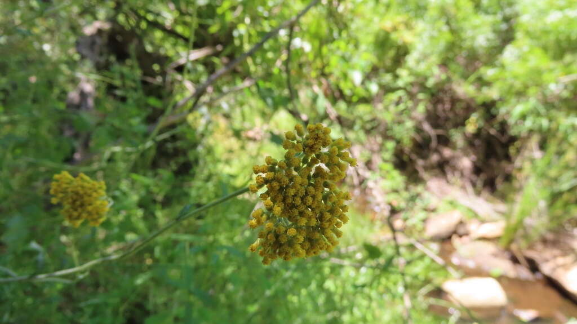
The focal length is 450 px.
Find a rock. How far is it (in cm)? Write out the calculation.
Location: (485, 259)
Opposite edges: (455, 249), (532, 275)
Size in the image = sqrt((532 - 455)**2 + (275 - 249)**2) = 81 px
Actual size ~ 40.0 cm
Distance from the camera = focal length * actual size / size in the image = 450 * 40.0 / 81 = 222.2 cm
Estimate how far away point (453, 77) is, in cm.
239.5
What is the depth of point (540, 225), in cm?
223.2
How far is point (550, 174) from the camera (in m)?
2.266
